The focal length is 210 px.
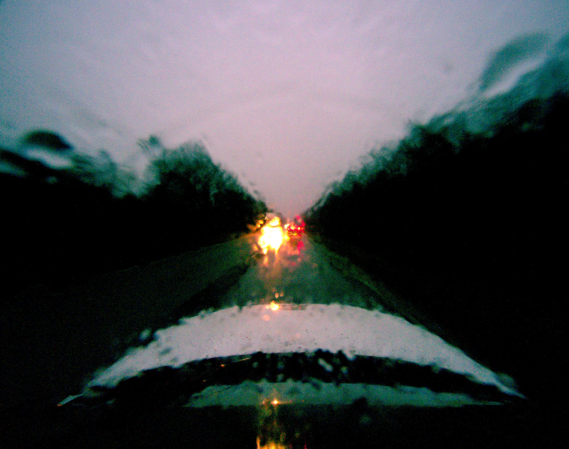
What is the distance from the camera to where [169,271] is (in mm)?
7038

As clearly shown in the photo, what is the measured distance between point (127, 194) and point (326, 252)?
12.7 m

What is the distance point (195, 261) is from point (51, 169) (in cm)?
724

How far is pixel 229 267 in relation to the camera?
773 cm

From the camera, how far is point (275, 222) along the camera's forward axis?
4111cm

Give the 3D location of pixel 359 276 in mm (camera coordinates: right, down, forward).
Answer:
(2102, 1553, 6299)

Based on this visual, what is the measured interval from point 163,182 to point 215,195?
37.6 feet

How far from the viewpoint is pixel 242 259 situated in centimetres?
948

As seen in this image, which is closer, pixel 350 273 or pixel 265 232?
pixel 350 273

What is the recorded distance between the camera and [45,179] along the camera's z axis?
28.9 feet

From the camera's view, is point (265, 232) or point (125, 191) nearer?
point (125, 191)

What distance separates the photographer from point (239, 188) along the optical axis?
3677 cm

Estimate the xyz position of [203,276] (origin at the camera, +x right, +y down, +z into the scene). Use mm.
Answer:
(-2512, 1565, 6302)

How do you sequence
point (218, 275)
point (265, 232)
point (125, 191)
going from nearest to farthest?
point (218, 275)
point (125, 191)
point (265, 232)

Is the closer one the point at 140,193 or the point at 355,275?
the point at 355,275

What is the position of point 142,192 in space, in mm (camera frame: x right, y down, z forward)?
(-11231, -2304, 16356)

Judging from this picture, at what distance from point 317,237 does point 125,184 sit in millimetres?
16820

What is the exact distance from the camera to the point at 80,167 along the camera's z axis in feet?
36.5

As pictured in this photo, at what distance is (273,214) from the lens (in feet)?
140

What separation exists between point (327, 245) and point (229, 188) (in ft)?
90.1

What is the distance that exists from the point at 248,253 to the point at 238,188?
27628 mm

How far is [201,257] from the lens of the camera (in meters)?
10.1

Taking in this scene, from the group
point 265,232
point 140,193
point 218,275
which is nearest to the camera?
point 218,275
